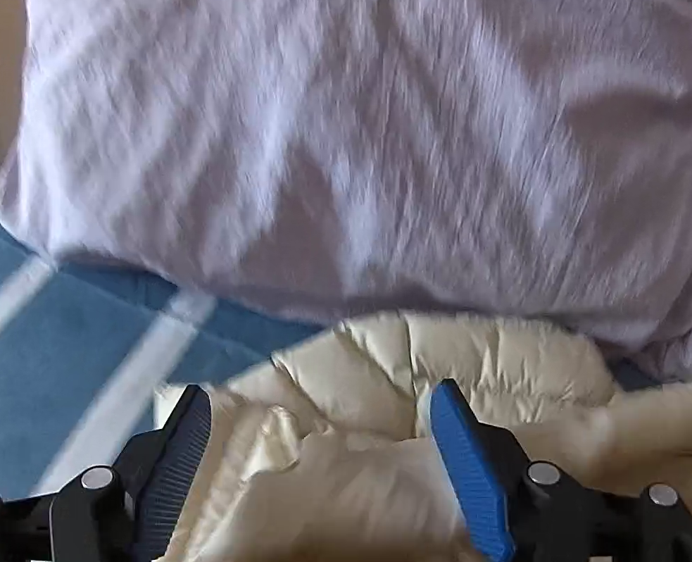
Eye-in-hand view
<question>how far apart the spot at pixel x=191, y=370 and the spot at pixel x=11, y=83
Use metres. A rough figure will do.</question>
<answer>Around 0.49 m</answer>
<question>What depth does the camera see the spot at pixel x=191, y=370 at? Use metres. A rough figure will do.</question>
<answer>Around 0.24 m</answer>
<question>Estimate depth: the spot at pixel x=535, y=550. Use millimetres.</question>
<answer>Around 55 mm</answer>
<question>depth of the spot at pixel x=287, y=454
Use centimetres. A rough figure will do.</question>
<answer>Around 17 cm</answer>
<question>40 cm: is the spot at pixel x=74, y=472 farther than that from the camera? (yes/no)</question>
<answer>No</answer>
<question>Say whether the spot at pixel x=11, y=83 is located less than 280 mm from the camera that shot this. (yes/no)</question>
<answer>No</answer>
